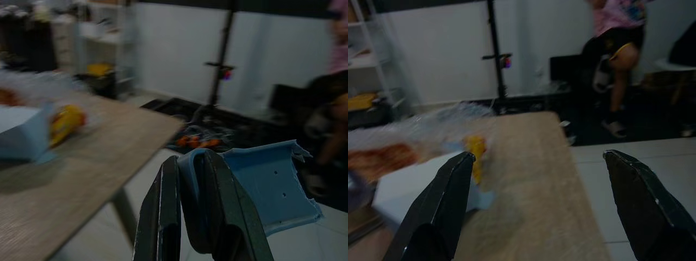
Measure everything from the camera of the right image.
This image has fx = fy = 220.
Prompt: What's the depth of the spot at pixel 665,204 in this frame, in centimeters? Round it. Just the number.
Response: 7

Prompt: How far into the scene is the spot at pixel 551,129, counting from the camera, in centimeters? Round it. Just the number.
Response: 46

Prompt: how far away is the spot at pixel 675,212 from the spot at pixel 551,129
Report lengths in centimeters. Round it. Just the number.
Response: 39

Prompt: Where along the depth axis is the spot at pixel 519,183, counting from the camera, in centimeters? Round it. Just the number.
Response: 33

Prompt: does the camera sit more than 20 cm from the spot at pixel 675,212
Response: No.

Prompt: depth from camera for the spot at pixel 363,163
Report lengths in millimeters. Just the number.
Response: 320

